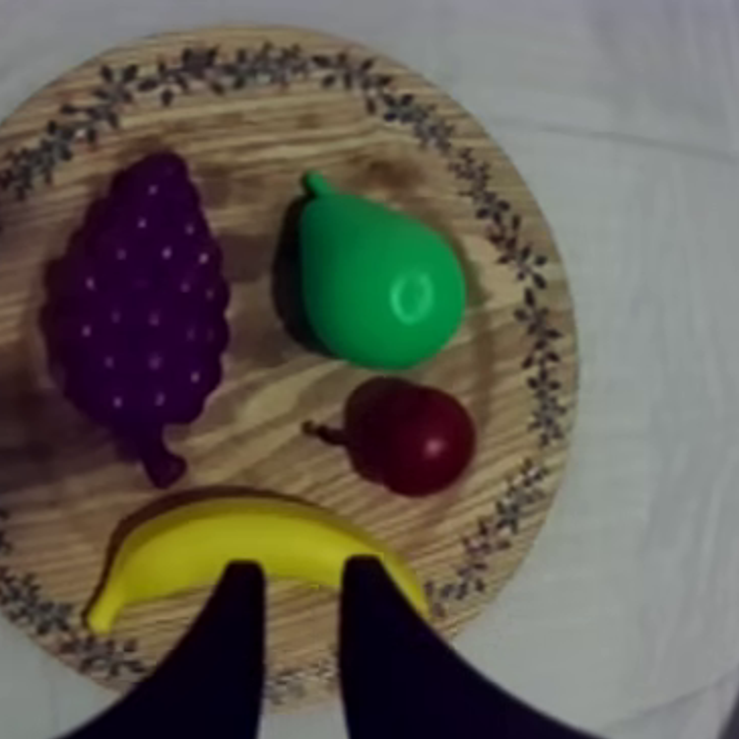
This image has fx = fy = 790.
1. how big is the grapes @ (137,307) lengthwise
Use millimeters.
Roughly 128 mm at its longest.
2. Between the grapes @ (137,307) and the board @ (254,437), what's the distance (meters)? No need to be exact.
I get 0.09 m.
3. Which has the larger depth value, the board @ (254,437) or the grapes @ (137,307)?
Farther: the board
